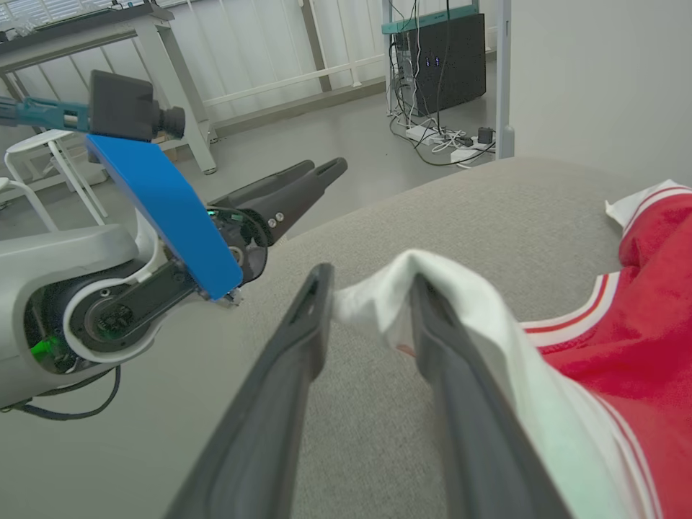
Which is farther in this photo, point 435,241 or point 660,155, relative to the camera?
point 660,155

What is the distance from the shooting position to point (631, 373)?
189mm

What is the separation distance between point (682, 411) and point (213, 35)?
2810 mm

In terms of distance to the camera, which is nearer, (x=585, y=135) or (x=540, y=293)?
(x=540, y=293)

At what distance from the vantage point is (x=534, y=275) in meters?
0.281

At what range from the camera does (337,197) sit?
156.7cm

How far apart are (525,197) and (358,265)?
0.216 meters

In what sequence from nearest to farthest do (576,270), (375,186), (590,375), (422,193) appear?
(590,375)
(576,270)
(422,193)
(375,186)

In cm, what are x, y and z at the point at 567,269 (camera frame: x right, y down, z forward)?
(18.5, 0.9, 27.9)

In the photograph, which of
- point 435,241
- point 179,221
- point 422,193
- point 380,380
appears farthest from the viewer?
point 422,193

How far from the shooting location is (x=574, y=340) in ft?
0.730

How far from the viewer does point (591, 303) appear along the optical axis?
0.243 m

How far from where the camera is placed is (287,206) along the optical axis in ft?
0.701

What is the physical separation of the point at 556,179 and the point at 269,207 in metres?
0.375

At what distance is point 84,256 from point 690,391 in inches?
12.52

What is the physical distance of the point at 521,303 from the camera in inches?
10.28

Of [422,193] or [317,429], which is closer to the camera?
[317,429]

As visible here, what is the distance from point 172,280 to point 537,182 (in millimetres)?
415

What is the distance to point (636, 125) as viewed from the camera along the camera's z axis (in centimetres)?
62.5

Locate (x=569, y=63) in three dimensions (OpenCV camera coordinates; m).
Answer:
(0.490, -0.433, 0.718)

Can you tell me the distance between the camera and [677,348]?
187mm

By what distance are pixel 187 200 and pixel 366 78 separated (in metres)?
2.568

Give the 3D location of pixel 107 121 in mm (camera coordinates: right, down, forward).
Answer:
(-108, -63, 165)
